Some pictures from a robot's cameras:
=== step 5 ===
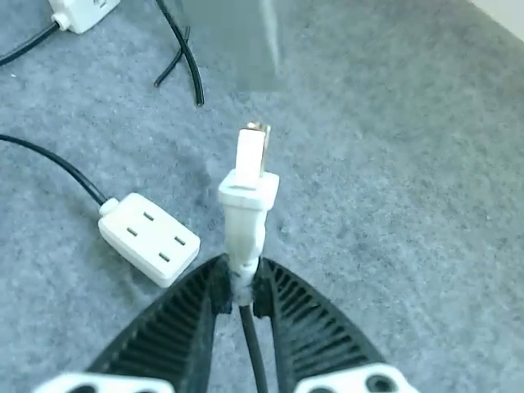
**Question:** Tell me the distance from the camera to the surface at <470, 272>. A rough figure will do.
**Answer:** 24 cm

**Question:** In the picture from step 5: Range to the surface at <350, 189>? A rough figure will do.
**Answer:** 26 cm

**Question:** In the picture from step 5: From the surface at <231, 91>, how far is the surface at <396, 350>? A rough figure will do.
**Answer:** 20 cm

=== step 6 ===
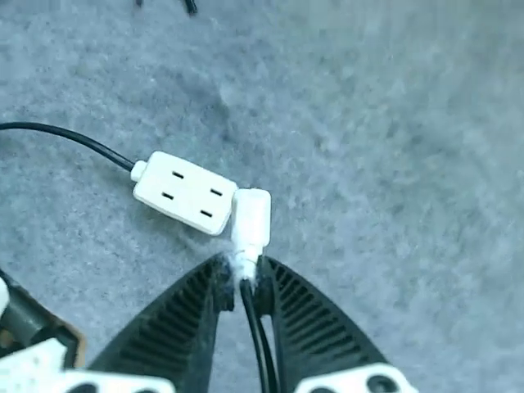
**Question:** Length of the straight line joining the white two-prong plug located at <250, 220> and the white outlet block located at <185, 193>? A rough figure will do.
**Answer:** 7 cm

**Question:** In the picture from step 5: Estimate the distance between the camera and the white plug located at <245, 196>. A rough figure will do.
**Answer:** 10 cm

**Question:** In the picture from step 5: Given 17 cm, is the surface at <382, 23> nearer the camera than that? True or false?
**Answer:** False

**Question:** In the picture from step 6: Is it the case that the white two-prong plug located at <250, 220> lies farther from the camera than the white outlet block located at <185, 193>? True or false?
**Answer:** False

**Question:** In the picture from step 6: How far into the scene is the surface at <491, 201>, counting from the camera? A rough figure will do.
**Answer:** 20 cm

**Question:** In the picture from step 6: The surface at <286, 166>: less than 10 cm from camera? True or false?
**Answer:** False

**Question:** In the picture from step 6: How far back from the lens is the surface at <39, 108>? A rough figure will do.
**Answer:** 22 cm

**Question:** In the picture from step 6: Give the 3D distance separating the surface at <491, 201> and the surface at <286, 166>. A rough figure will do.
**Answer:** 11 cm

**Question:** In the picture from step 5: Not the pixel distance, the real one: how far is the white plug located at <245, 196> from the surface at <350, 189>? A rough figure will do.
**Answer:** 17 cm

